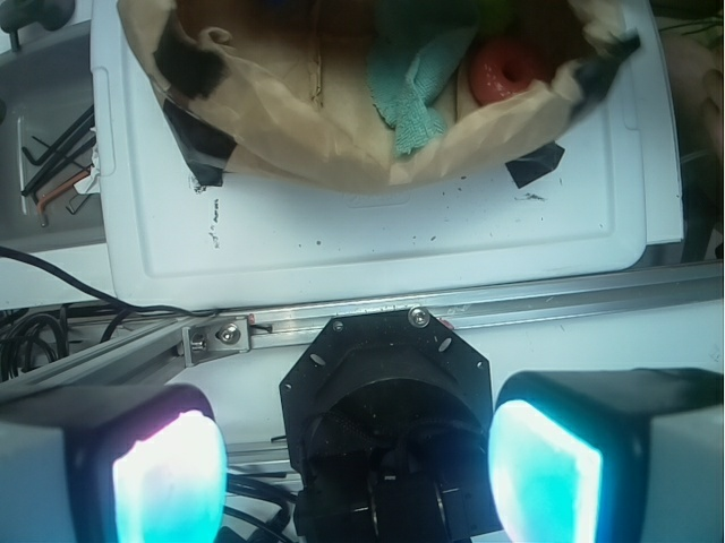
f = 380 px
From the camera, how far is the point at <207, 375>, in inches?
Around 12 in
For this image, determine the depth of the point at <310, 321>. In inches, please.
Around 12 in
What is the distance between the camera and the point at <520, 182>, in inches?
Around 11 in
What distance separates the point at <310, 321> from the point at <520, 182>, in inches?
Around 8 in
